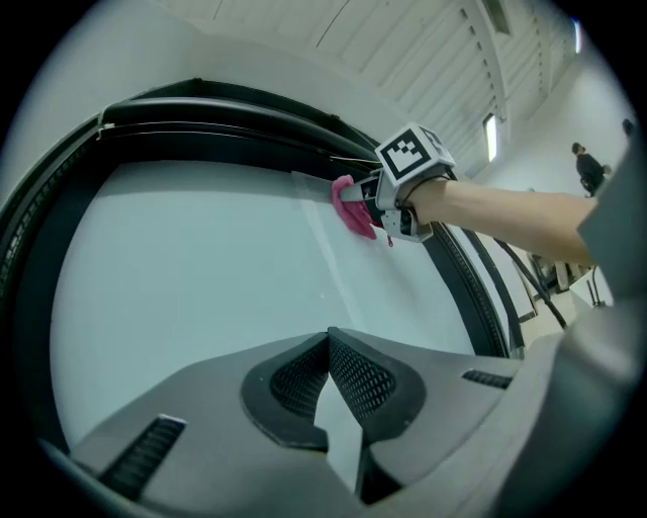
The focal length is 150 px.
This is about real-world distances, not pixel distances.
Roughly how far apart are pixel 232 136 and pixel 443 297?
1.971 feet

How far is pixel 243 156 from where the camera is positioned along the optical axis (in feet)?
0.808

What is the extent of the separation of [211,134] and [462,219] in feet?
1.313

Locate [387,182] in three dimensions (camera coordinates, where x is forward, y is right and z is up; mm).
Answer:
(185, 83, 100)

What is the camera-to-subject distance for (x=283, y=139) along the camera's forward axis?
243 mm

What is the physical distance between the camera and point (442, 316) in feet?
0.986

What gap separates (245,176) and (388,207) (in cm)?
25.7

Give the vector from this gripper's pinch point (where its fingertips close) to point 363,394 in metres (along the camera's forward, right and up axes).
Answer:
(-0.044, 0.013, -0.023)

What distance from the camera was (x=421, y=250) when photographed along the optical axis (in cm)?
43.0

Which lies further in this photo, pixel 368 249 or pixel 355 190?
pixel 368 249

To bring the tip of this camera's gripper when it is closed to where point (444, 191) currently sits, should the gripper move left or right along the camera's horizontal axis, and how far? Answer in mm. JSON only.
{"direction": "right", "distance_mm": 140}

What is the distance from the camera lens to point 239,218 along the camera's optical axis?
0.196m

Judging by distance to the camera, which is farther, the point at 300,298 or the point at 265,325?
the point at 300,298

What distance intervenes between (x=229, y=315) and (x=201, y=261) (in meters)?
0.069

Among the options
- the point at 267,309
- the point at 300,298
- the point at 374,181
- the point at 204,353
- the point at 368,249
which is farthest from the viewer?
the point at 368,249

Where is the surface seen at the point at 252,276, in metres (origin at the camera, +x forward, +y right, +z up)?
(0.163, -0.084, -0.023)

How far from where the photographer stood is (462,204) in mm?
140

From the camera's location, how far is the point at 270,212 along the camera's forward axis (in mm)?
228

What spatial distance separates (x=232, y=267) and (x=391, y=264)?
0.945 feet

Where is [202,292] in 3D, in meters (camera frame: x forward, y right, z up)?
(0.128, -0.124, -0.037)

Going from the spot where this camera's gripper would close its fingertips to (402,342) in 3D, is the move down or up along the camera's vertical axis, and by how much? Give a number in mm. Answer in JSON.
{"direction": "down", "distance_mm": 83}

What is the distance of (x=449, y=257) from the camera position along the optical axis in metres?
0.396

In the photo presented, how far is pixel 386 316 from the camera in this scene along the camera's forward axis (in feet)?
0.731

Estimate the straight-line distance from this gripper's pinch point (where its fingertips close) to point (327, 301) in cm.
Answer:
8.1

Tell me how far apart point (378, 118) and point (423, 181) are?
4.572ft

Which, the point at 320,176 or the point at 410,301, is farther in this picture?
the point at 320,176

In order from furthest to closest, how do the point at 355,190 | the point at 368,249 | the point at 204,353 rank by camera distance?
the point at 368,249
the point at 355,190
the point at 204,353
